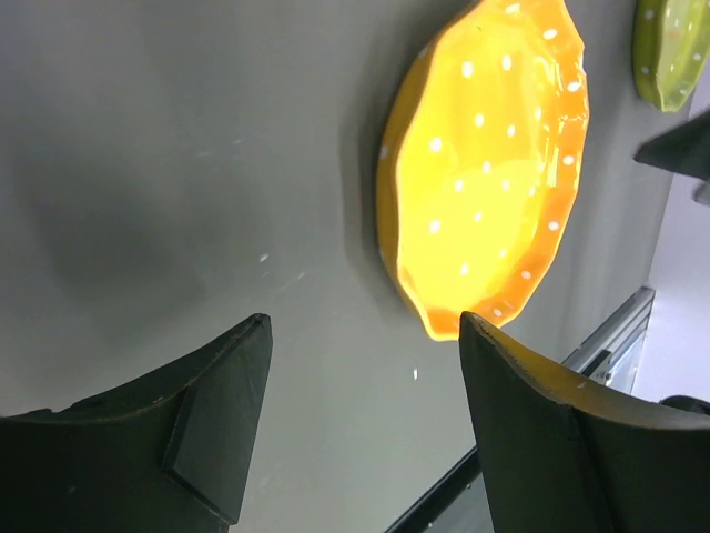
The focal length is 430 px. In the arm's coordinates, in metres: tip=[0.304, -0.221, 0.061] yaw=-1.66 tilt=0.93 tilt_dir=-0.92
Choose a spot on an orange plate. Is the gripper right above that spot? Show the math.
Orange plate: pixel (488, 168)
Going straight down, the gripper lands at: (283, 289)
Gap right in the picture ≈ 0.132 m
Gap up in the picture ≈ 0.043 m
Picture right, in the arm's axes = (cos(yaw), sin(yaw)) = (cos(-1.66), sin(-1.66)) = (-0.089, -0.996)
Picture up, in the arm's axes = (-sin(yaw), cos(yaw)) = (0.996, -0.089)
Move = gap right · picture right + gap up · picture up = 0.132 · (-0.089, -0.996) + 0.043 · (0.996, -0.089) = (0.031, -0.135) m
Target = tip + move = (0.304, -0.221) + (0.031, -0.135) = (0.335, -0.356) m
Length of the move = √(0.031² + (-0.135)²) = 0.139 m
Lined up (within 0.02 m)? 0.139 ≥ 0.02, so no
